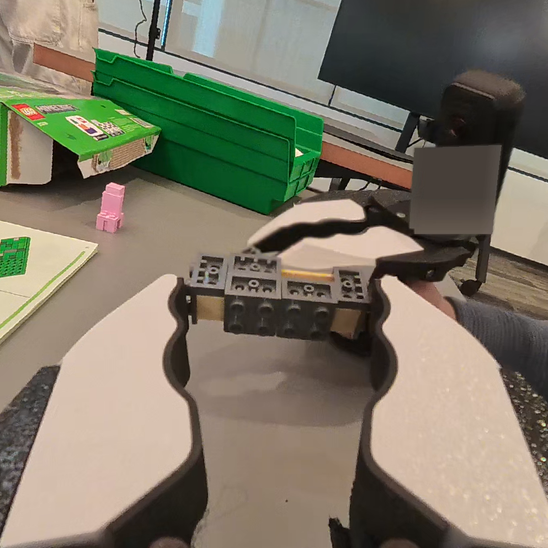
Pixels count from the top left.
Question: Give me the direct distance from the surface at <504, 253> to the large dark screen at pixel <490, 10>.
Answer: 224.9 centimetres.

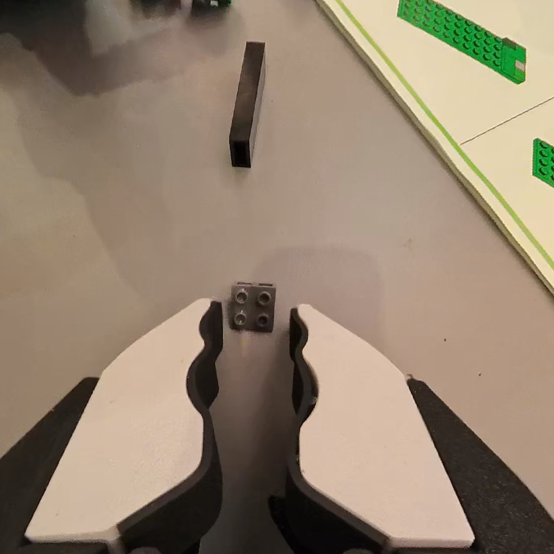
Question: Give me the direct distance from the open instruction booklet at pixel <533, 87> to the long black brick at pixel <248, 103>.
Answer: 12.1 centimetres.

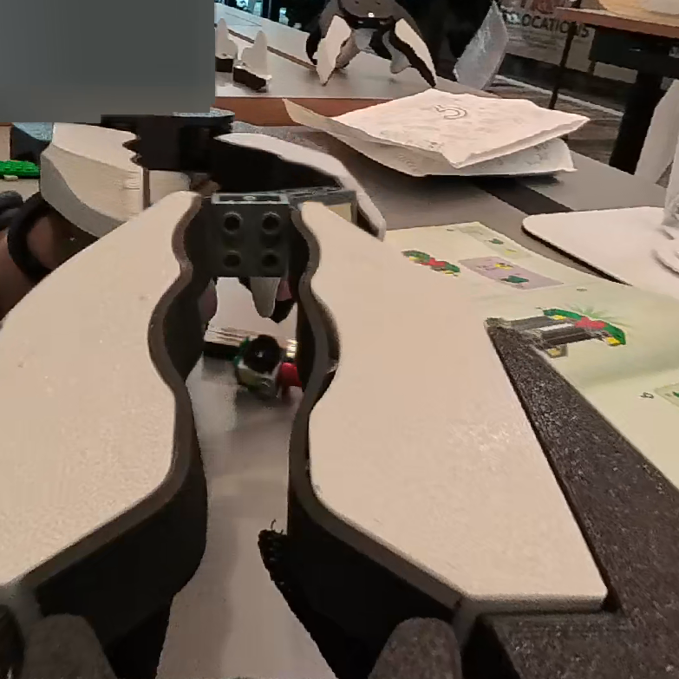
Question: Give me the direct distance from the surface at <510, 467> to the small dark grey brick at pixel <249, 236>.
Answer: 8.0 centimetres.

